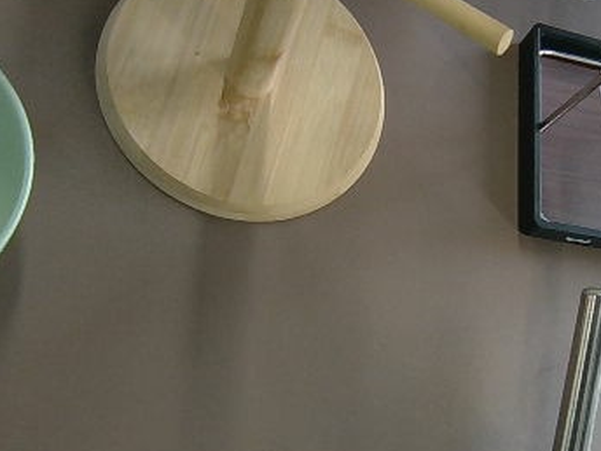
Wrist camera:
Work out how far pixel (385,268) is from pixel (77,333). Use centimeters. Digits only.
15.6
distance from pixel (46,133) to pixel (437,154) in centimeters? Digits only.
20.5
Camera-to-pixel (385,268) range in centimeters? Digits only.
42.6
